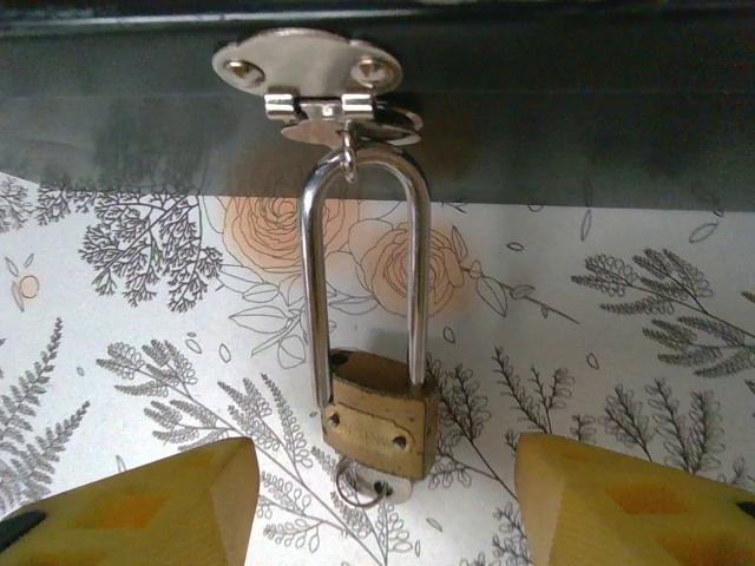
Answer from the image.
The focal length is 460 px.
How far is the clasp @ (309,65) from the tool's pointing line, up or down, in the wrist camera image?
1) down 7 centimetres 2) up 7 centimetres
Answer: 2
the key @ (375,484) less than 6.7 centimetres from the end effector fingertips
1) No 2) Yes
Answer: 2
Fingertips: closer than 3 centimetres to the padlock @ (378,407)?
1) Yes 2) No
Answer: 1
How much lateral travel brings the tool tip in line with the clasp @ (309,65)? Roughly is fine.
Answer: Left 1 centimetre
